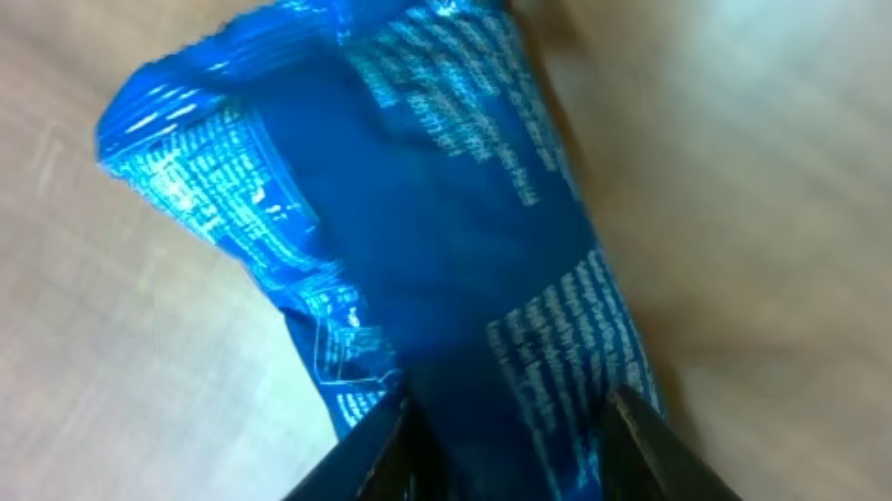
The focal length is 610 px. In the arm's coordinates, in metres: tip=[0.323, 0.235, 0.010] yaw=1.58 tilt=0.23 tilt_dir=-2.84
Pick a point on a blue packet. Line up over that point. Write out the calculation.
Blue packet: at (337, 136)
Where the gripper would land: (508, 415)
Offset right in the image ≈ -0.023 m
Offset up in the image ≈ 0.044 m
Image right, in the arm's axes = (cos(yaw), sin(yaw)) = (cos(1.58), sin(1.58)) = (-0.009, 1.000)
Image up, in the arm's axes = (-sin(yaw), cos(yaw)) = (-1.000, -0.009)
Move = offset right · image right + offset up · image up = -0.023 · (-0.009, 1.000) + 0.044 · (-1.000, -0.009) = (-0.044, -0.023) m
Goal = tip + move = (0.323, 0.235) + (-0.044, -0.023) = (0.279, 0.212) m
Distance to move = √((-0.044)² + (-0.023)²) = 0.050 m
Already lined up (within 0.02 m)? 0.050 ≥ 0.02, so no
